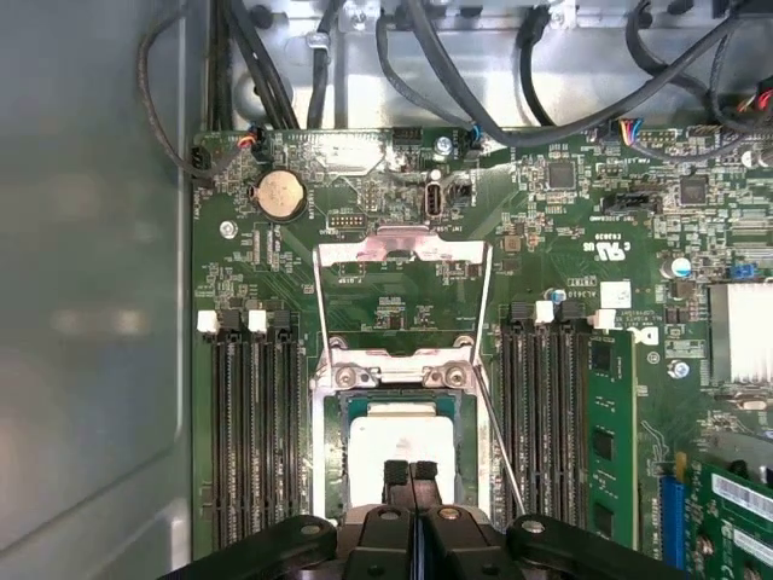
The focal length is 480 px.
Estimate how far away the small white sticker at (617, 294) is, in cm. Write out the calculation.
Physical size ~ 1.3 cm
Endpoints: (600, 294), (631, 294)
Size in the image = 631 - 600 = 31 px
Distance from the camera = focal length * physical size / size in the image = 480 * 1.3 / 31 = 20.1 cm
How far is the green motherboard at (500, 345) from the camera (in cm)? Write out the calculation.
Physical size ~ 22.5 cm
Endpoints: (192, 340), (713, 350)
Size in the image = sqrt((713 - 192)**2 + (350 - 340)**2) = 521 px
Distance from the camera = focal length * physical size / size in the image = 480 * 22.5 / 521 = 20.7 cm
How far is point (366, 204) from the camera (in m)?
0.21
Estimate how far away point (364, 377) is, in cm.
20.1
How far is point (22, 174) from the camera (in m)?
0.11
